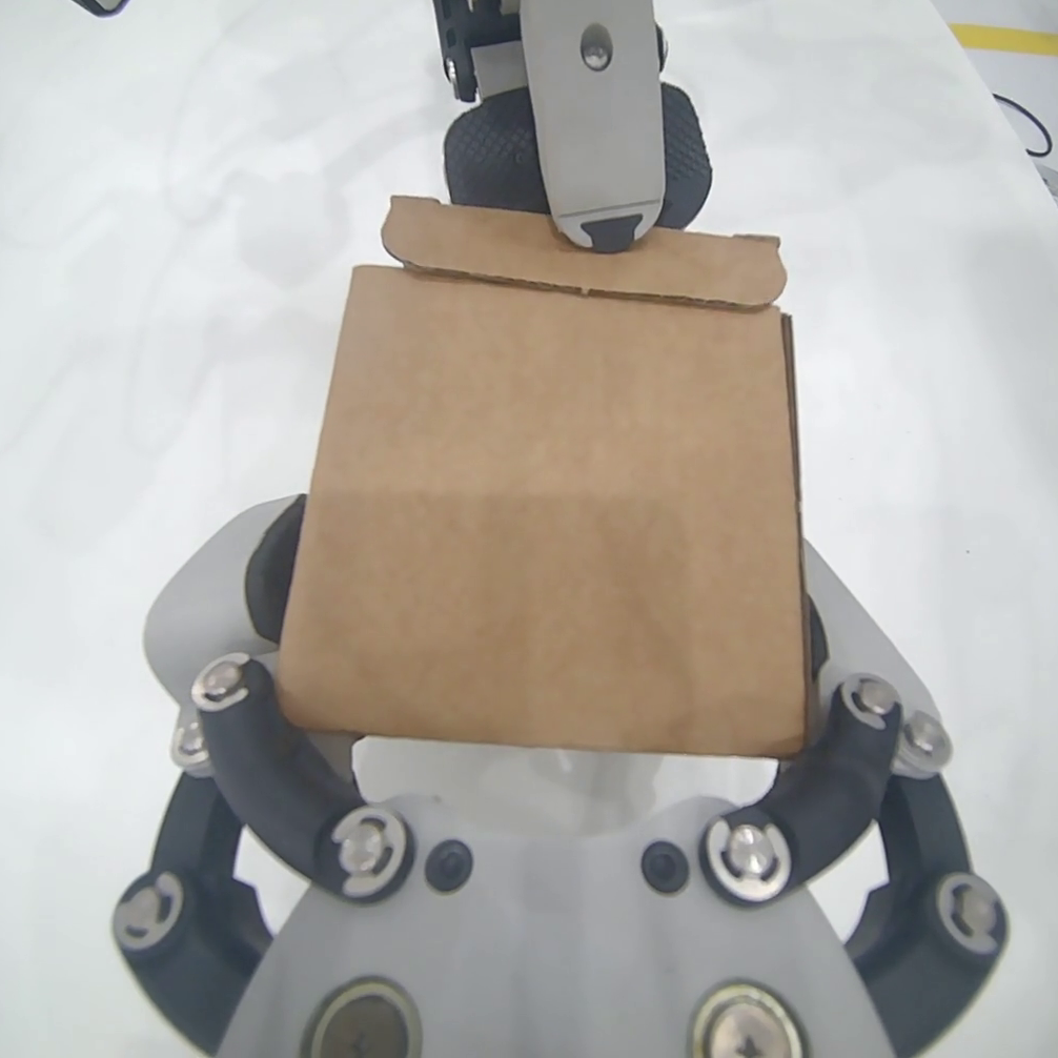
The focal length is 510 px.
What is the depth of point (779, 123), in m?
0.225
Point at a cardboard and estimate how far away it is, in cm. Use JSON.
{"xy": [549, 538], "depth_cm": 9.0}
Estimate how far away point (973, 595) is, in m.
0.166
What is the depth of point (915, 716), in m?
0.082
